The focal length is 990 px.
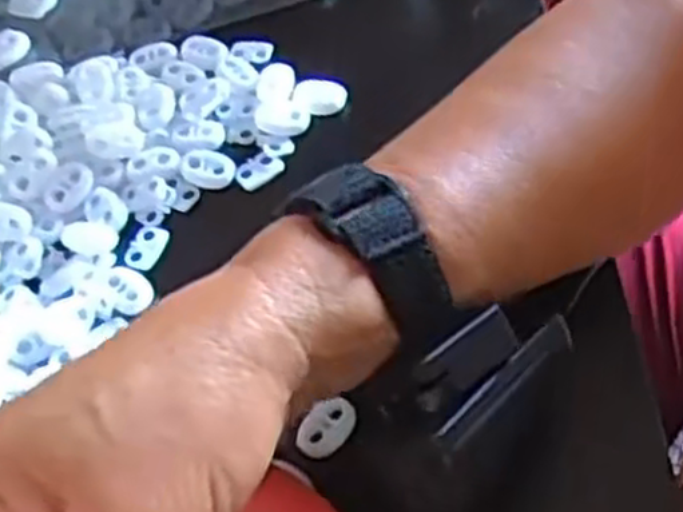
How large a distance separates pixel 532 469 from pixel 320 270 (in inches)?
6.53

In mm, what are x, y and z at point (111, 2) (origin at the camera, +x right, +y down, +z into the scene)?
(-104, -115, 449)

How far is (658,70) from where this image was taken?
0.982ft

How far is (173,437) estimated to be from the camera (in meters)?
0.239

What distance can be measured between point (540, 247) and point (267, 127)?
0.145 metres

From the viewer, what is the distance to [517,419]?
1.272ft

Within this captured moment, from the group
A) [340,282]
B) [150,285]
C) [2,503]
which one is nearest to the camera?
[2,503]

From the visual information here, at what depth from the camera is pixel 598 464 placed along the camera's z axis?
38.6 centimetres

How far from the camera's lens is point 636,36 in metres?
0.303

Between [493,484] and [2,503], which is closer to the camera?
[2,503]

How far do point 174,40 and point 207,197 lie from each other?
0.088 m

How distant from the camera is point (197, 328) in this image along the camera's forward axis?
252 millimetres

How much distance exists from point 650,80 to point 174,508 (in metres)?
0.187

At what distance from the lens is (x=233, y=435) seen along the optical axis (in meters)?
0.247

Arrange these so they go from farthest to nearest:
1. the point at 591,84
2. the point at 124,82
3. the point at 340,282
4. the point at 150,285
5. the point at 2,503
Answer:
the point at 124,82, the point at 150,285, the point at 591,84, the point at 340,282, the point at 2,503

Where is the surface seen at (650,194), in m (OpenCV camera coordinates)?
(0.103, -0.020, 0.323)

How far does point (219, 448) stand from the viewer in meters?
0.244

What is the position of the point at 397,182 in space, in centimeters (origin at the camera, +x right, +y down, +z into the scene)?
(1.6, -2.1, 28.4)

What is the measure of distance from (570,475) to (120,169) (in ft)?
0.712

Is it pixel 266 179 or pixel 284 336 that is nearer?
pixel 284 336

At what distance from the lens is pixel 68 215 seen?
0.403m

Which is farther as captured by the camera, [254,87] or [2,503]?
[254,87]

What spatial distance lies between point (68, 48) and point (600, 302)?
10.19 inches
